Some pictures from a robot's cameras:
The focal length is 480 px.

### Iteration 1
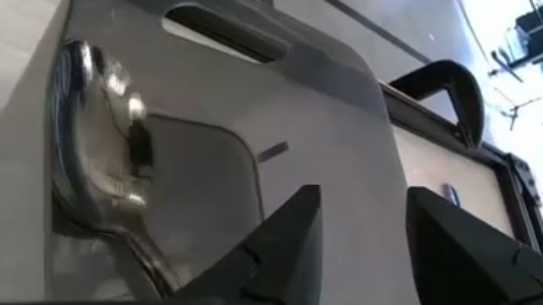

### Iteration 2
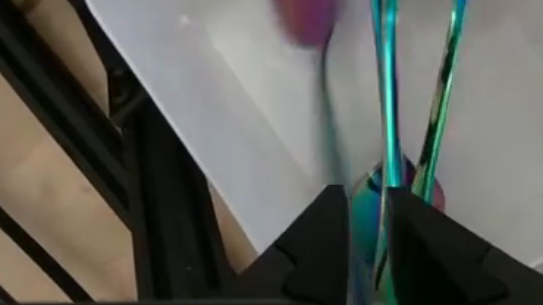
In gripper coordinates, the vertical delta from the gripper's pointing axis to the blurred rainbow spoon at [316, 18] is 23 mm up.
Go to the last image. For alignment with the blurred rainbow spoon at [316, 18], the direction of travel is left.
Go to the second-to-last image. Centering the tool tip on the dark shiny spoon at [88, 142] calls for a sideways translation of 88 mm to the left.
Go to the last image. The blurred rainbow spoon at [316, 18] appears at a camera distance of 246 mm.
